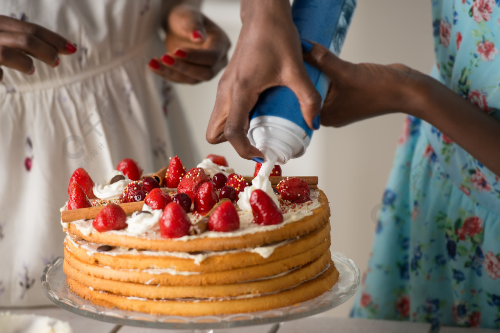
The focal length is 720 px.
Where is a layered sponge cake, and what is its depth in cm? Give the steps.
Pixel: (197, 242)
Edge pixels: (65, 240), (329, 242)
Size in the image = √((329 − 65)² + (242 − 240)²) = 264 px
True size ≈ 23.8 cm
Depth = focal length × true size ÷ size in the image = 720 × 23.8 ÷ 264 = 64.9 cm
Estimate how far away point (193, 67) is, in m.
0.975
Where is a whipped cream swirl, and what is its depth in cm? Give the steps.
Pixel: (112, 188)
Edge pixels: (95, 195), (127, 177)
Size in the image = √((127 − 95)² + (195 − 177)²) = 37 px
True size ≈ 3.9 cm
Depth = focal length × true size ÷ size in the image = 720 × 3.9 ÷ 37 = 75.9 cm
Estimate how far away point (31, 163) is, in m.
0.945
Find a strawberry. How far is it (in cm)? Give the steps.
Pixel: (264, 209)
Edge pixels: (252, 192), (275, 224)
Size in the image = √((275 − 252)² + (224 − 192)²) = 39 px
True size ≈ 3.6 cm
Depth = focal length × true size ÷ size in the image = 720 × 3.6 ÷ 39 = 66.5 cm
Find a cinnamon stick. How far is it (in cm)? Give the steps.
Pixel: (96, 211)
Edge pixels: (61, 217), (143, 204)
Size in the image = √((143 − 61)² + (217 − 204)²) = 83 px
True size ≈ 8.0 cm
Depth = focal length × true size ÷ size in the image = 720 × 8.0 ÷ 83 = 69.4 cm
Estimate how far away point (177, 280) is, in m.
0.635
